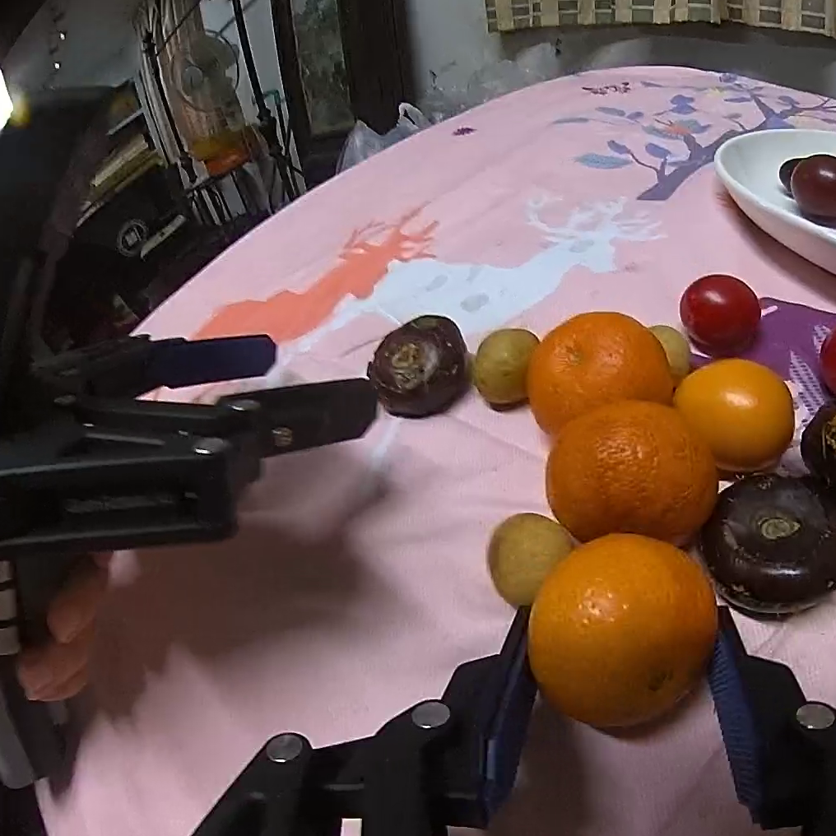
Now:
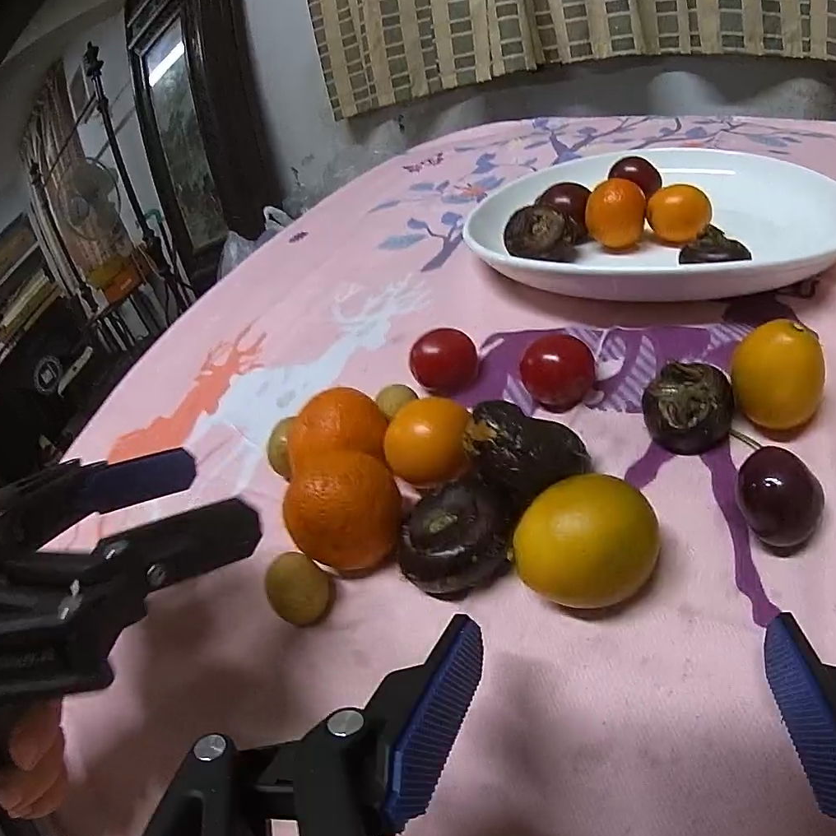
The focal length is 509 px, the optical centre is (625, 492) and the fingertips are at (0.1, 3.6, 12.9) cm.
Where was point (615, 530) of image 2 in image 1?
out of view
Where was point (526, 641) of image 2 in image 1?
out of view
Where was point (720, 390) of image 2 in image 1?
out of view
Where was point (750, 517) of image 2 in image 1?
out of view
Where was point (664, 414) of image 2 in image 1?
out of view
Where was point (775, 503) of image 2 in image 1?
out of view
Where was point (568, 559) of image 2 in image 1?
out of view
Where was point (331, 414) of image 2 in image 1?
[619, 348]
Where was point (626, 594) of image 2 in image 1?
out of view
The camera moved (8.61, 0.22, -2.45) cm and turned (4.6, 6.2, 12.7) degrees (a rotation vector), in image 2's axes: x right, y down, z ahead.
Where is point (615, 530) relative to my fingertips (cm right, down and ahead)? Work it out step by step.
Match in image 1: out of view, so can't triangulate
Estimated depth ~ 13.0 cm
Right of the camera = (x - centre x) * depth / focal length = (615 - 625) * 13.0 / 509 = -0.3 cm
Down from the camera = (y - centre y) * depth / focal length = (530 - 492) * 13.0 / 509 = 1.0 cm
From the fingertips = (right, down, depth) - fingertips = (-0.3, 1.0, 13.0) - (0.1, 3.6, 12.9) = (-0.4, -2.6, 0.1) cm
Between the fingers? no
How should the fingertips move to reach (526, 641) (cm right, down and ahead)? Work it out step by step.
Match in image 1: out of view, so can't triangulate
Estimated depth ~ 14.4 cm
Right of the camera ~ -2.9 cm
Down from the camera ~ 4.4 cm
From the fingertips = (right, down, depth) - fingertips = (-2.9, 4.4, 14.4) - (0.1, 3.6, 12.9) = (-3.0, 0.8, 1.5) cm
Between the fingers? maybe
